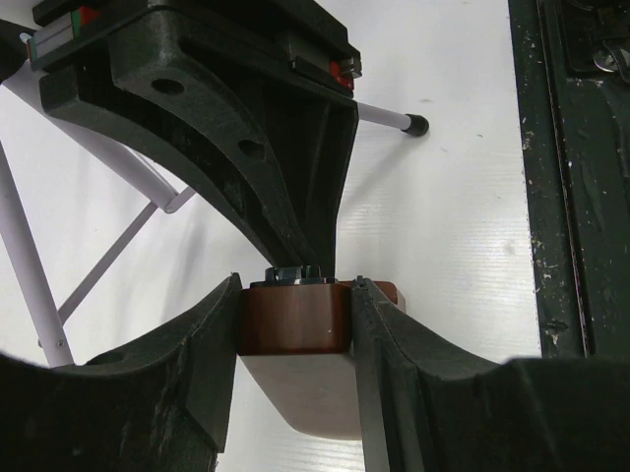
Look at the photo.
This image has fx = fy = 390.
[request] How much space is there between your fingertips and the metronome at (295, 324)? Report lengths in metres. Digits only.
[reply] 0.022
